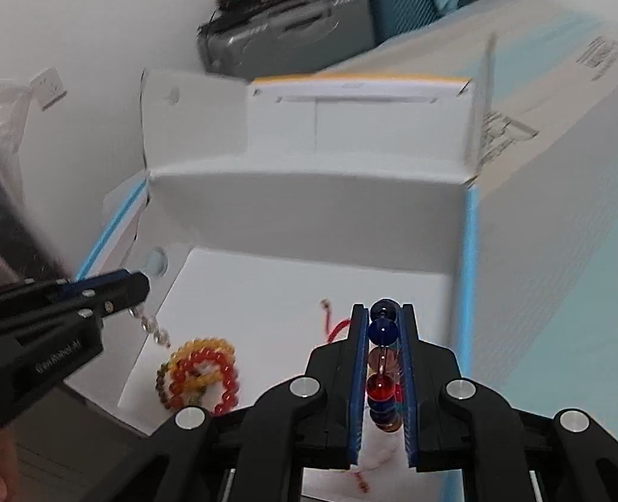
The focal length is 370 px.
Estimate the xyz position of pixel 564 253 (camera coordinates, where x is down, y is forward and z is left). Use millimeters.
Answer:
(6, 320, -267)

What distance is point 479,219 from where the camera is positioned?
15.06 inches

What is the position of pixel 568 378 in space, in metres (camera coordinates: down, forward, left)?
(0.114, 0.240, -0.211)

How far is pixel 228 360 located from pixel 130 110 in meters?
0.873

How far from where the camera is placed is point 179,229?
433 mm

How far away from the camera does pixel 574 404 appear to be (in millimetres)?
223

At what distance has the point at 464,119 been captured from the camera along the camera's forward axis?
438mm

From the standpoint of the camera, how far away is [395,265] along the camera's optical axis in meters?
0.356

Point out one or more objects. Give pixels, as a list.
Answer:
- pearls [155,331]
- multicolour bead bracelet [382,356]

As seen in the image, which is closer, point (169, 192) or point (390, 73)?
point (169, 192)

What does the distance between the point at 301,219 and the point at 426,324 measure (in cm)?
15.2

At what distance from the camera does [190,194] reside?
377 mm

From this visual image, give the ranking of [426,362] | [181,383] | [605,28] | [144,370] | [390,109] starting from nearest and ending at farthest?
1. [426,362]
2. [181,383]
3. [144,370]
4. [390,109]
5. [605,28]

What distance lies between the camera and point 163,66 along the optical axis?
2.926 feet

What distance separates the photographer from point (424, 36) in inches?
29.47

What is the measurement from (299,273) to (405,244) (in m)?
0.121

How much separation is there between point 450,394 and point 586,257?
356mm
